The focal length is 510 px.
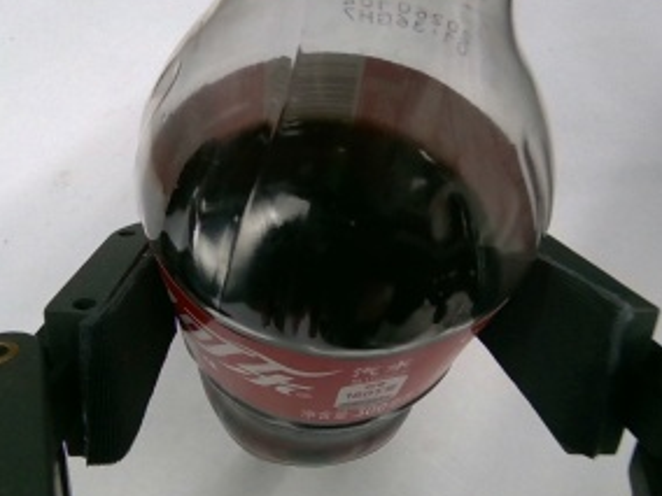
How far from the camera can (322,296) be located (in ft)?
0.22

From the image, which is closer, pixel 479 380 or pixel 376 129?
pixel 376 129

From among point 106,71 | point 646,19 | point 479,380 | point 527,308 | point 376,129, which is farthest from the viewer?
point 646,19

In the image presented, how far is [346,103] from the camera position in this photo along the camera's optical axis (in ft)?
0.22

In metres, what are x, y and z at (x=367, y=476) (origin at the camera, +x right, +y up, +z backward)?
(0.013, -0.085, -0.189)

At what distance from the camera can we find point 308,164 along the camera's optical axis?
67mm

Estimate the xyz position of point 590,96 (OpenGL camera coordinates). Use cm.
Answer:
(15.1, 8.8, -30.7)

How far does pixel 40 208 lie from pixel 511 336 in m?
0.22

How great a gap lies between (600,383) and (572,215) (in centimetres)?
19.9

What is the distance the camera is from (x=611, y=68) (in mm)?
323

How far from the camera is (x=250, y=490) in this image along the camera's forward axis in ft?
0.59

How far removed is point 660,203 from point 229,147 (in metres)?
0.27

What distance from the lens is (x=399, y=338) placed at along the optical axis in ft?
0.23

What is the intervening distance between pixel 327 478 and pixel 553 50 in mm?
287

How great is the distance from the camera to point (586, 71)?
1.045 feet

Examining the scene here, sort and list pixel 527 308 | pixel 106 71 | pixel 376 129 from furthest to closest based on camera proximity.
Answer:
pixel 106 71
pixel 527 308
pixel 376 129

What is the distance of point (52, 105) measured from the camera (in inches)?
10.32

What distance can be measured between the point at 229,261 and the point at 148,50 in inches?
10.75

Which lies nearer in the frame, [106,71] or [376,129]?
[376,129]

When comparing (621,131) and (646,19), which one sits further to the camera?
(646,19)

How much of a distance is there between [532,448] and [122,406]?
6.97 inches

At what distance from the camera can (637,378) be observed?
7.9 centimetres

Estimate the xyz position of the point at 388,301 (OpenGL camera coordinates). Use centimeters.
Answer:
(0.8, -0.7, -6.9)
